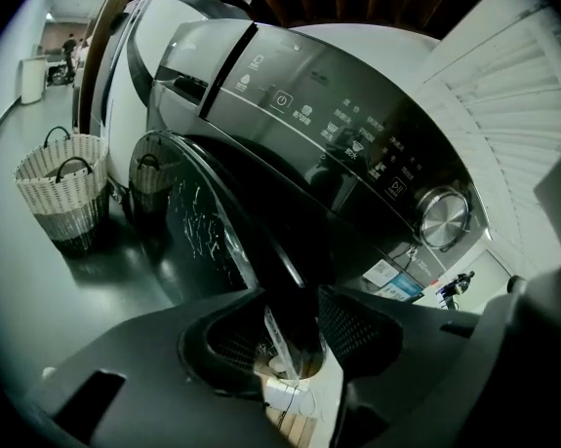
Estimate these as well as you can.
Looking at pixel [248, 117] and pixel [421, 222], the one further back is pixel [248, 117].
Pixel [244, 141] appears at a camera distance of 5.7 in.
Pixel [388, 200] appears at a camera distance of 4.8 in.
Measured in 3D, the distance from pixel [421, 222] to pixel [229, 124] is 8.9 in.
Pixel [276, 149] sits 5.4 in from the camera.
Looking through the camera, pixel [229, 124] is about 5.5 in away.
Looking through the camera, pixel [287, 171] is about 5.6 in away.
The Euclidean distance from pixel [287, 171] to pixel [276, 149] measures 1.0 in.
